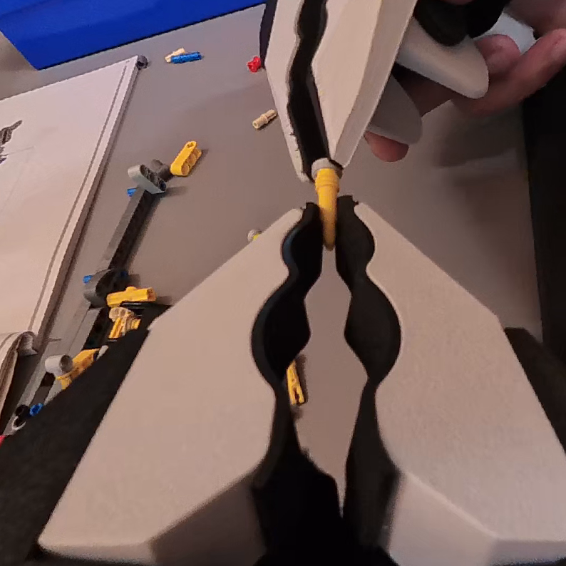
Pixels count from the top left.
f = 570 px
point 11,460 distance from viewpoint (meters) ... 0.08
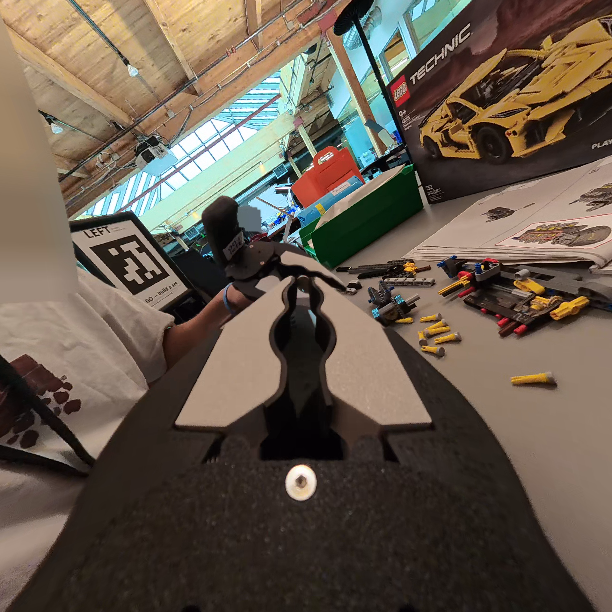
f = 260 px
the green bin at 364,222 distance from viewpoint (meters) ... 0.60
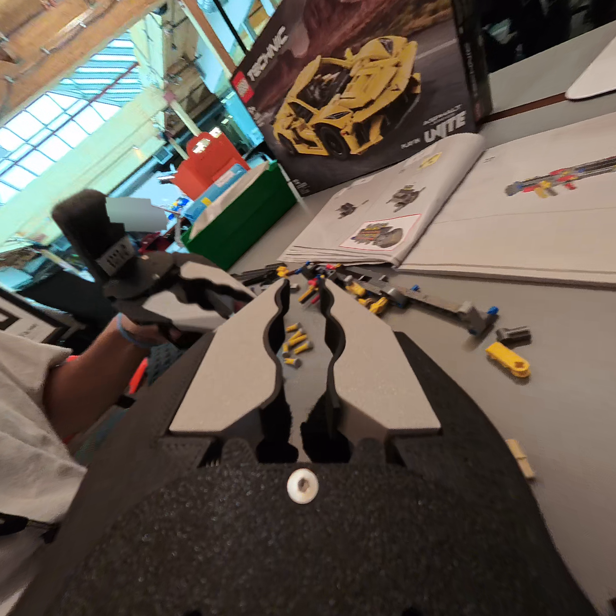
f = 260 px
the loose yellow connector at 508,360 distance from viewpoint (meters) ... 0.14
